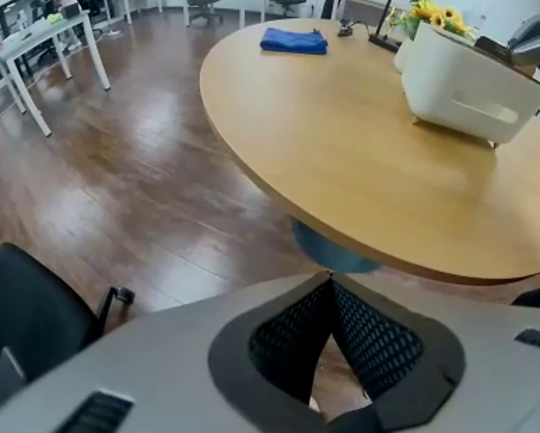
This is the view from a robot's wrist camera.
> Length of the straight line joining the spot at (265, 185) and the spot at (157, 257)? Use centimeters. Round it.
91 cm.
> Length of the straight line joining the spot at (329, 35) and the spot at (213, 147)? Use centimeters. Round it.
93 cm.
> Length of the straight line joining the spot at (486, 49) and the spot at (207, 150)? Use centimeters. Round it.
127 cm.
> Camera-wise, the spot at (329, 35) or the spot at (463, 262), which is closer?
The spot at (463, 262).
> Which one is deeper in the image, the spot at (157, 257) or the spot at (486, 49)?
The spot at (157, 257).
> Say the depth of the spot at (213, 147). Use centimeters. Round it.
122 cm.
